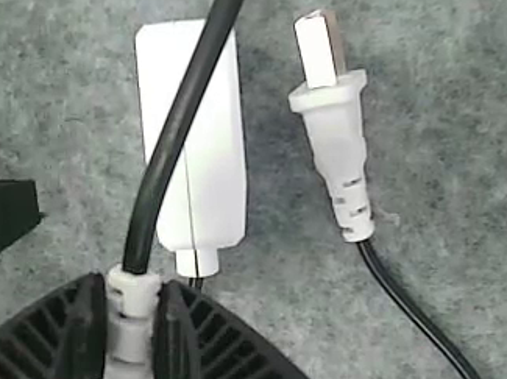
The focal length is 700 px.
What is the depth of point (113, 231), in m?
0.18
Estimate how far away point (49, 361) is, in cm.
10.6
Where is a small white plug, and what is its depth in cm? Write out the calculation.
Position in the image: (328, 100)
Endpoints: (323, 11), (334, 212)
Size in pixels = sqrt((334 - 323)^2 + (212 - 11)^2) = 201 px
Actual size: about 4.7 cm
Distance from the camera = focal length * actual size / size in pixels = 700 * 4.7 / 201 = 16.4 cm
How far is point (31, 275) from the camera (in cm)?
18.6
